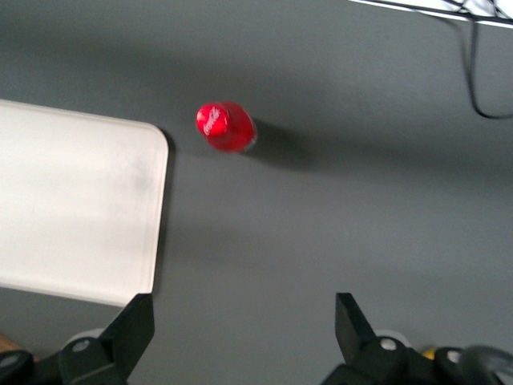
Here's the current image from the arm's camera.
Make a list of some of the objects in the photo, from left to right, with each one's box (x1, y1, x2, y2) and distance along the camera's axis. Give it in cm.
white rectangular tray: [0, 100, 168, 306], 42.7 cm
red coca-cola bottle: [196, 102, 257, 152], 24.7 cm

